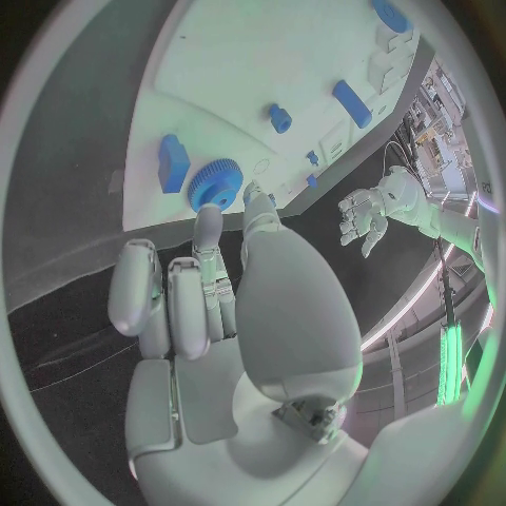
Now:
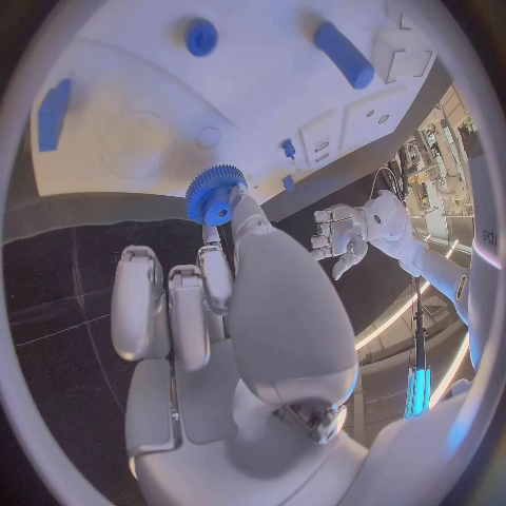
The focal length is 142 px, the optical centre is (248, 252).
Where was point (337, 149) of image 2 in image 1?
[348, 143]
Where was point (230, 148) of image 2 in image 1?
[273, 169]
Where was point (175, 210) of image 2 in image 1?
[227, 223]
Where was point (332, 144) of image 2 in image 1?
[344, 142]
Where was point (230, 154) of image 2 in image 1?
[272, 173]
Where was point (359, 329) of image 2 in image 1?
[391, 304]
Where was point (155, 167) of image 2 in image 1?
hidden
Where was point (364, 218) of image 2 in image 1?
[380, 197]
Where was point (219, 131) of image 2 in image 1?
[268, 160]
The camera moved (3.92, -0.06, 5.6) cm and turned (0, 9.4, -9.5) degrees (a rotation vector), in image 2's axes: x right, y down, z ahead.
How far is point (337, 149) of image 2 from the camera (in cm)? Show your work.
In image 1: (348, 143)
Lens distortion: too large to triangulate
Estimated depth ≈ 20.1 cm
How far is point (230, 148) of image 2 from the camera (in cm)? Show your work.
In image 1: (273, 169)
Lens distortion: too large to triangulate
Estimated depth ≈ 13.6 cm
